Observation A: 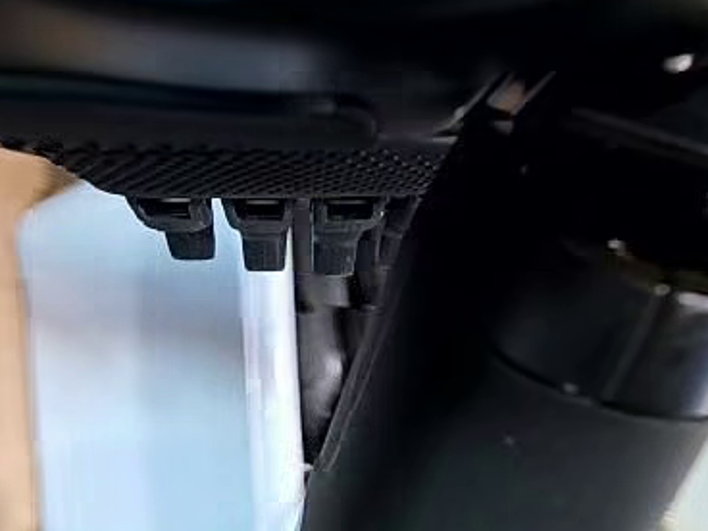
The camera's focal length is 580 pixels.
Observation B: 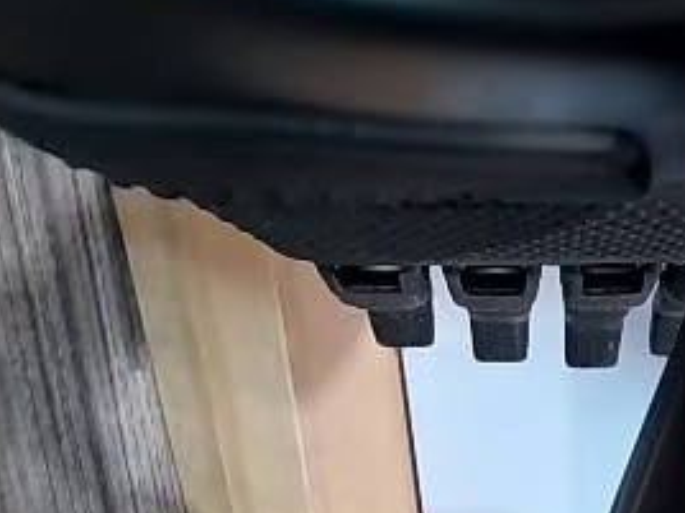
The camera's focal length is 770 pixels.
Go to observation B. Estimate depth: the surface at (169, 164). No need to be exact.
The camera is 6 centimeters from the surface at (169, 164).
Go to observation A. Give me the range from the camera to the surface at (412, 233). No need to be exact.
Somewhere near 6 centimeters.
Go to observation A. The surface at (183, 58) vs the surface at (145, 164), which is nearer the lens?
That would be the surface at (183, 58).
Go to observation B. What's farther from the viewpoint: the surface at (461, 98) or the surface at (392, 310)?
The surface at (392, 310).
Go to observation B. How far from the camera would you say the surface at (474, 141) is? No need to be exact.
About 5 centimeters from the camera.
